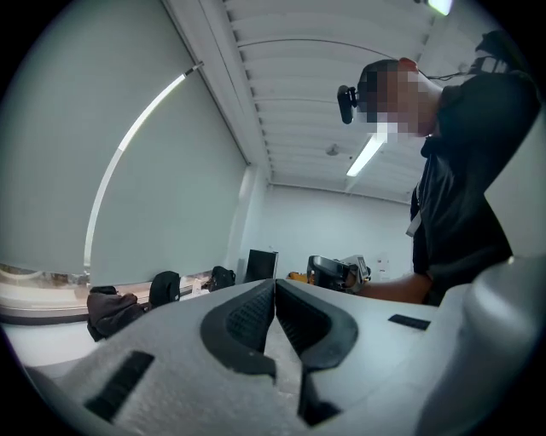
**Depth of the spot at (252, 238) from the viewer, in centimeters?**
That's 262.3 cm.

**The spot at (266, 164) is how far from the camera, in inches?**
Close to 98.6 in.

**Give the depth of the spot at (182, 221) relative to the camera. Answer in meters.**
It's about 1.157 m away.

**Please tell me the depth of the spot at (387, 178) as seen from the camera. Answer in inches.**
87.7 in, roughly.

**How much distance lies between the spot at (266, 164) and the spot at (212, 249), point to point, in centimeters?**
Approximately 186.9 cm.

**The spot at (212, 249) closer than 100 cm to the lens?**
No.

